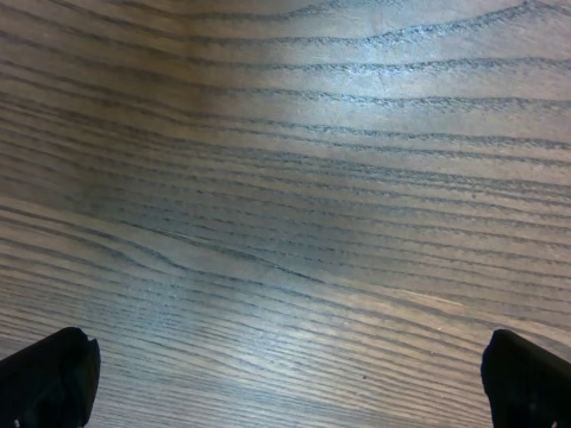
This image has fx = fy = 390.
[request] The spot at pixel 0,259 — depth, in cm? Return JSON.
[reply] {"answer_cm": 15.9}
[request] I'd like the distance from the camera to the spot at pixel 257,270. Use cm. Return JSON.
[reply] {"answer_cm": 16.7}
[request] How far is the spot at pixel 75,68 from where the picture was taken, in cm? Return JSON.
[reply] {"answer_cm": 13.4}
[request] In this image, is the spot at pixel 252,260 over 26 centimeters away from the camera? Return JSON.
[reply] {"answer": false}
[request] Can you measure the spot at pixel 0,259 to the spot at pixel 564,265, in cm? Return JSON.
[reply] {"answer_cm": 24.6}
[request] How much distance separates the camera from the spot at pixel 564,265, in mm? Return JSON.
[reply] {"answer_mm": 174}
